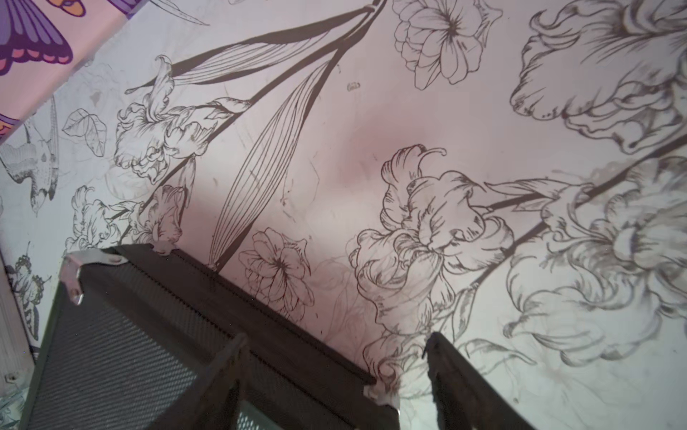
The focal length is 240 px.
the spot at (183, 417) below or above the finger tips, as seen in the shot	Below.
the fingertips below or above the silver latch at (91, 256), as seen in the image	Below.
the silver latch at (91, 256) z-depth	5.7 in.
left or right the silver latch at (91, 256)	Left.
